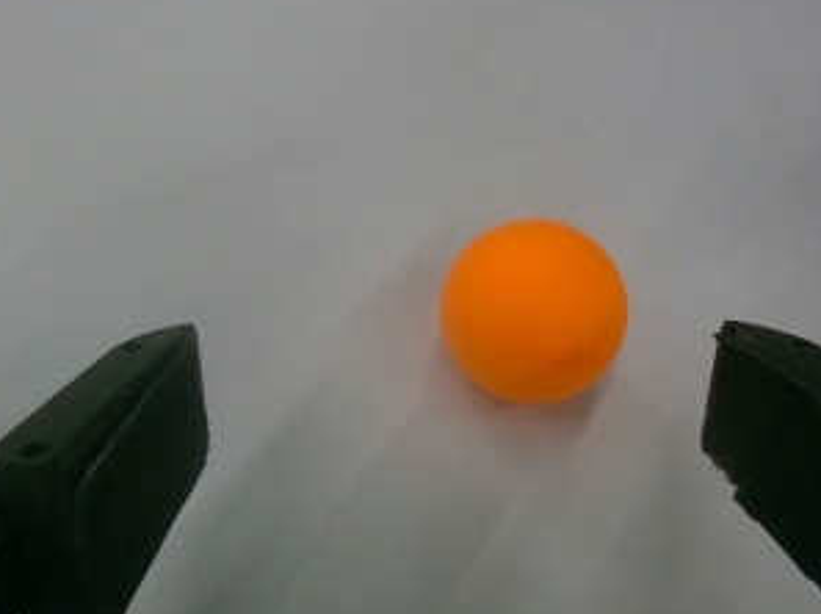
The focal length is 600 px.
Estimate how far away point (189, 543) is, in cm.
11.5
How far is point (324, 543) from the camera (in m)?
0.118
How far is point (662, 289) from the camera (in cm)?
16.6
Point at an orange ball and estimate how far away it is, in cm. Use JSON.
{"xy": [534, 294], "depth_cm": 11.6}
